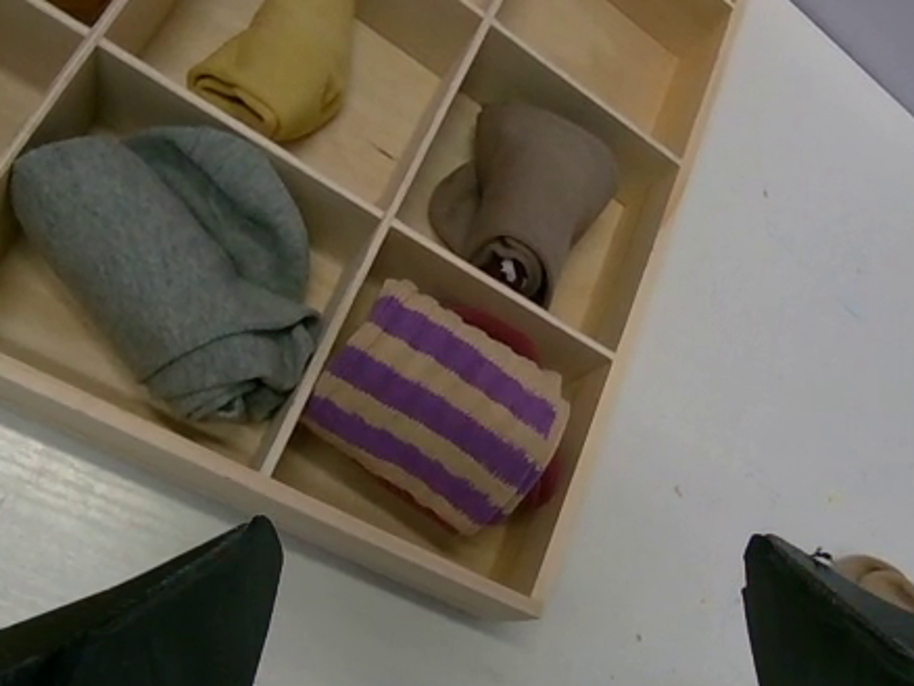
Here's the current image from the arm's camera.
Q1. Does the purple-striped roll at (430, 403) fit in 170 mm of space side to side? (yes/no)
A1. yes

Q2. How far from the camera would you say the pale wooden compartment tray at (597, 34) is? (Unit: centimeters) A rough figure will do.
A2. around 43 cm

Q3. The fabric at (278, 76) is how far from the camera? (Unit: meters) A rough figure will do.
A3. around 0.30 m

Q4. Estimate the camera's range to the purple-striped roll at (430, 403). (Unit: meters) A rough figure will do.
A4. around 0.29 m

